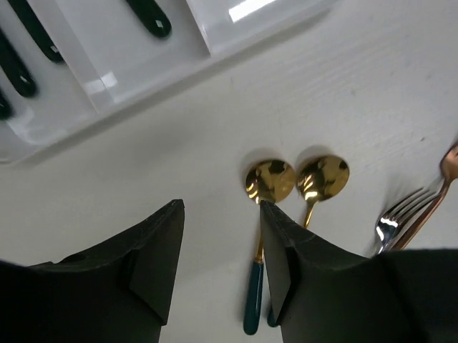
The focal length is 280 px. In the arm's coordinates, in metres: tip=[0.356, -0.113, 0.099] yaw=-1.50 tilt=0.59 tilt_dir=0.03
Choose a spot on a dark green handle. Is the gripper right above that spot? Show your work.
Dark green handle: pixel (252, 317)
Spot straight below the gripper: (221, 165)
Offset right in the image ≈ 0.027 m
Offset up in the image ≈ -0.154 m
Image right, in the arm's axes = (cos(yaw), sin(yaw)) = (cos(-1.50), sin(-1.50)) = (0.071, -0.997)
Image up, in the arm's axes = (-sin(yaw), cos(yaw)) = (0.997, 0.071)
Move = offset right · image right + offset up · image up = 0.027 · (0.071, -0.997) + (-0.154) · (0.997, 0.071) = (-0.152, -0.038) m
Goal = tip + move = (0.356, -0.113) + (-0.152, -0.038) = (0.204, -0.151) m
Distance to move = √((-0.152)² + (-0.038)²) = 0.157 m
Lined up (within 0.02 m)? 0.157 ≥ 0.02, so no
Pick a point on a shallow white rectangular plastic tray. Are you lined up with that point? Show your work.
Shallow white rectangular plastic tray: pixel (119, 64)
Spot straight below the gripper: (221, 165)
Offset right in the image ≈ -0.070 m
Offset up in the image ≈ 0.077 m
Image right, in the arm's axes = (cos(yaw), sin(yaw)) = (cos(-1.50), sin(-1.50)) = (0.071, -0.997)
Image up, in the arm's axes = (-sin(yaw), cos(yaw)) = (0.997, 0.071)
Move = offset right · image right + offset up · image up = -0.070 · (0.071, -0.997) + 0.077 · (0.997, 0.071) = (0.072, 0.075) m
Goal = tip + move = (0.356, -0.113) + (0.072, 0.075) = (0.428, -0.038) m
Distance to move = √(0.072² + 0.075²) = 0.104 m
Lined up (within 0.02 m)? 0.104 ≥ 0.02, so no
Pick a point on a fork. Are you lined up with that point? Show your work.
Fork: pixel (393, 221)
Spot straight below the gripper: (221, 165)
Offset right in the image ≈ 0.153 m
Offset up in the image ≈ -0.055 m
Image right, in the arm's axes = (cos(yaw), sin(yaw)) = (cos(-1.50), sin(-1.50)) = (0.071, -0.997)
Image up, in the arm's axes = (-sin(yaw), cos(yaw)) = (0.997, 0.071)
Move = offset right · image right + offset up · image up = 0.153 · (0.071, -0.997) + (-0.055) · (0.997, 0.071) = (-0.044, -0.156) m
Goal = tip + move = (0.356, -0.113) + (-0.044, -0.156) = (0.312, -0.269) m
Distance to move = √((-0.044)² + (-0.156)²) = 0.162 m
Lined up (within 0.02 m)? 0.162 ≥ 0.02, so no
